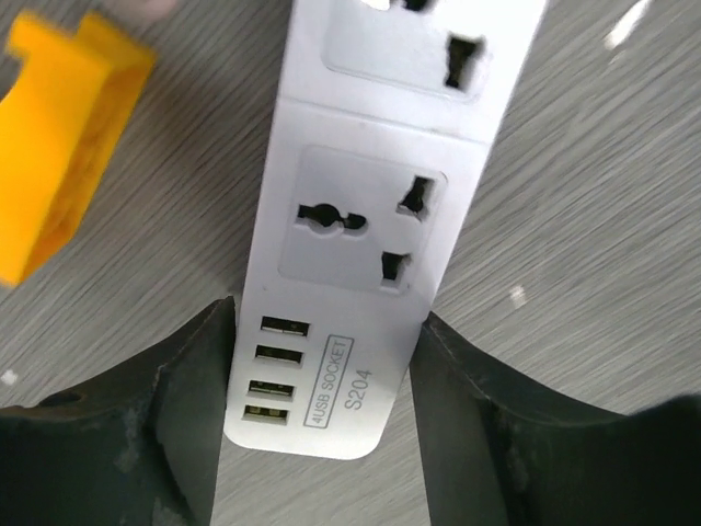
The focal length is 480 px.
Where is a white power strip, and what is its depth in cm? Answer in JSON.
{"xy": [387, 117], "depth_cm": 9.7}
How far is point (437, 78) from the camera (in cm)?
9.4
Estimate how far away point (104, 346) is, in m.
0.170
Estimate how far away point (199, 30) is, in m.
0.123
